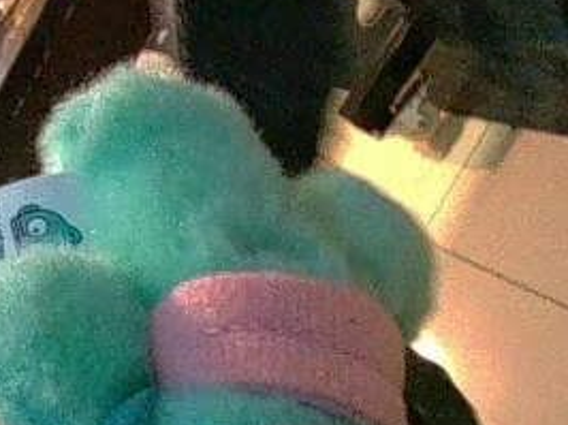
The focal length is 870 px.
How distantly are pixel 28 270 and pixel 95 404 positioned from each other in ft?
0.043

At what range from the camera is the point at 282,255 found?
8.5 centimetres

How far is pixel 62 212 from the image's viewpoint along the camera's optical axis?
9.5 cm

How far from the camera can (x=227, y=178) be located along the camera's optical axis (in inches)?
3.50

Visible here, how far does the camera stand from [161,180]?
89 mm

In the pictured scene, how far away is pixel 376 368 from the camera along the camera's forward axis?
78 mm

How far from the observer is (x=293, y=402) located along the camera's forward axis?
0.237 feet

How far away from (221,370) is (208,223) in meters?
0.018

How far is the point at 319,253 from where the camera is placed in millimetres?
87

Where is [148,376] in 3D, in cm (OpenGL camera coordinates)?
(-1.2, -1.4, -7.5)

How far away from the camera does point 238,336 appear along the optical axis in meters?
0.073

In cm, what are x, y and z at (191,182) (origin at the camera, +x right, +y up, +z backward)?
(-0.9, 0.3, -8.8)

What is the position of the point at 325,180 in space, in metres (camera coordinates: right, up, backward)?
(0.004, 0.004, -0.099)

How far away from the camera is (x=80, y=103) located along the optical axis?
98mm
